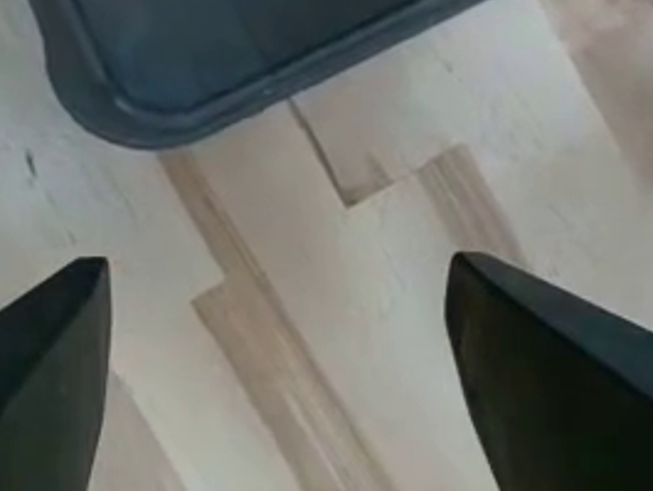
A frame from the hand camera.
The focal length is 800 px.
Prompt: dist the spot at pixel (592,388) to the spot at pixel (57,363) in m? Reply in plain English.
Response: Straight-line distance, the spot at pixel (592,388) to the spot at pixel (57,363): 0.051 meters.

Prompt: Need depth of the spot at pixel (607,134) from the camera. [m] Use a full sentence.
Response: Relative to the camera, the spot at pixel (607,134) sits at a depth of 0.272 meters.

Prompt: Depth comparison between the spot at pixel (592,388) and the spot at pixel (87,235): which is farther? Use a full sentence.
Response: Ranking the spot at pixel (592,388) and the spot at pixel (87,235) by depth, the farther comes out as the spot at pixel (87,235).

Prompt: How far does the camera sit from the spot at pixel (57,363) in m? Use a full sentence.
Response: The spot at pixel (57,363) is at a depth of 0.079 meters.

